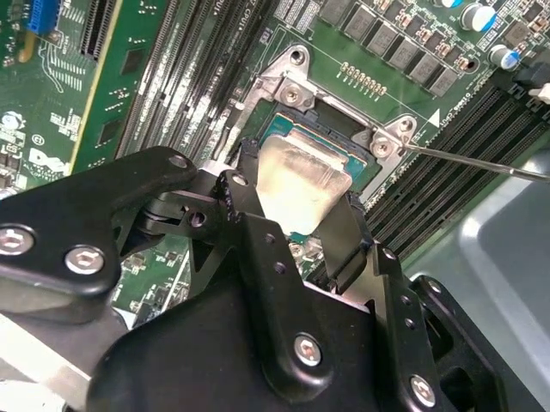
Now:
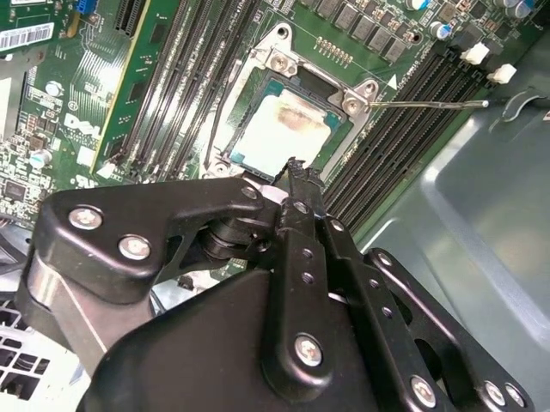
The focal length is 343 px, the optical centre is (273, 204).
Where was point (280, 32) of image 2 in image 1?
[294, 55]
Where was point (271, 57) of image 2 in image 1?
[282, 88]
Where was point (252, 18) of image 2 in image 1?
[258, 38]
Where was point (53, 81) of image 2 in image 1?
[12, 112]
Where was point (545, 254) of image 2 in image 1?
out of view
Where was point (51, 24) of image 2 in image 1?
out of view
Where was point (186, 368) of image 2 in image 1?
on the gripper
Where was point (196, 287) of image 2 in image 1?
hidden
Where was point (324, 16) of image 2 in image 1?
[353, 37]
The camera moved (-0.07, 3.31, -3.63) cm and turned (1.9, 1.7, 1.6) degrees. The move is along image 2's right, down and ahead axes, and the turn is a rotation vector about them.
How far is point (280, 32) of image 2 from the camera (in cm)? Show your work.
In image 1: (294, 55)
Lens distortion: small
Corrected for the turn = (294, 55) rotated by (-1.9, -1.7, -1.6) degrees = (280, 68)
Shift in y = 68 - 32 = 36 px
Pixels from centre = 68 - 204 = -136 px
Depth = (focal length * move down - pixels from centre * move ahead) / shift = (343 * 3.31 - (-136) * (-3.63)) / 36 = (1135.33 - 493.68) / 36 = 641.65 / 36 = 17.8 cm
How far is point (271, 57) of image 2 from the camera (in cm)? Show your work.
In image 1: (282, 88)
Lens distortion: small
Corrected for the turn = (282, 88) rotated by (-1.9, -1.7, -1.6) degrees = (269, 100)
Shift in y = 100 - 57 = 43 px
Pixels from centre = 100 - 204 = -104 px
Depth = (focal length * move down - pixels from centre * move ahead) / shift = (343 * 3.31 - (-104) * (-3.63)) / 43 = (1135.33 - 377.52) / 43 = 757.81 / 43 = 17.6 cm
